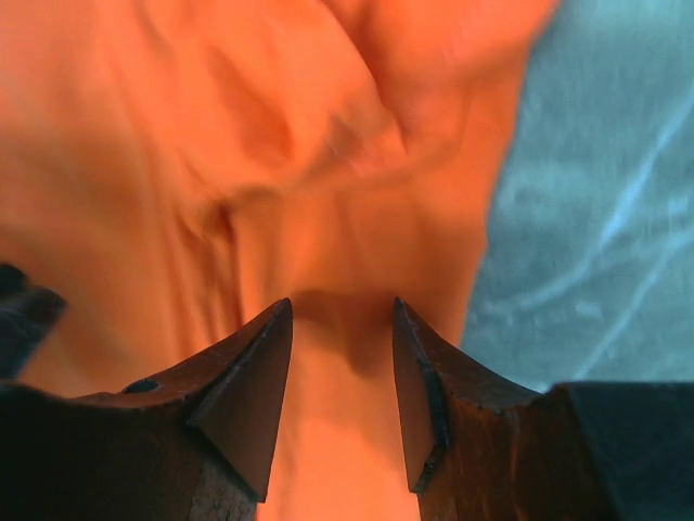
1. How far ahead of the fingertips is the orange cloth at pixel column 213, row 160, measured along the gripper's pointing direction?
2.9 cm
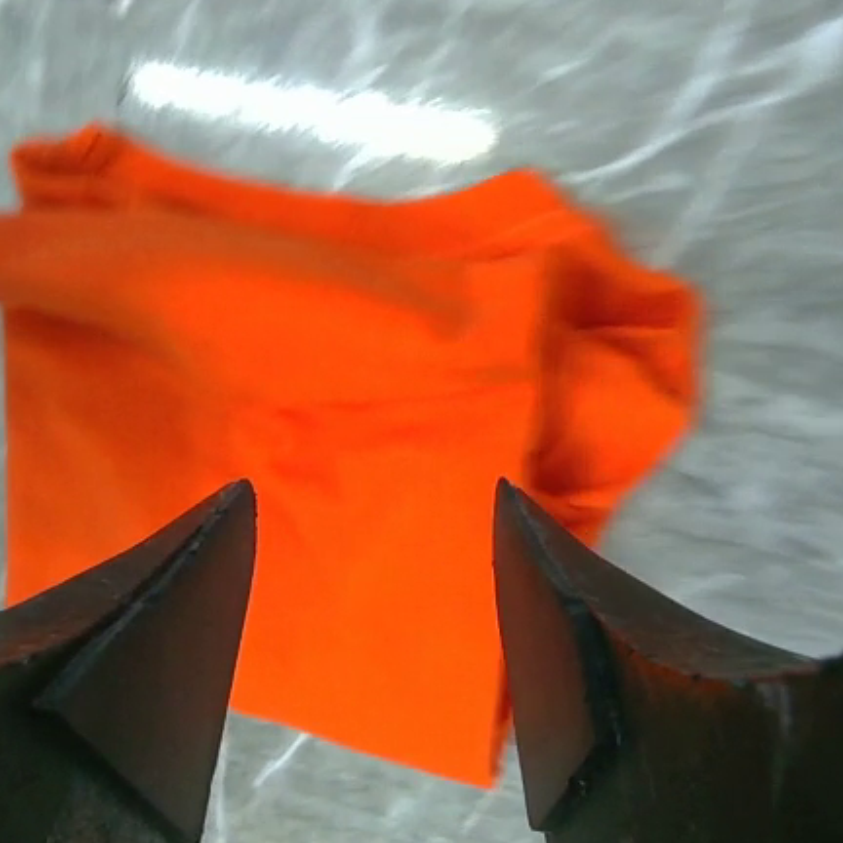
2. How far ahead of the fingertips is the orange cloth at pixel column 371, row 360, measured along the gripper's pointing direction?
6.5 cm
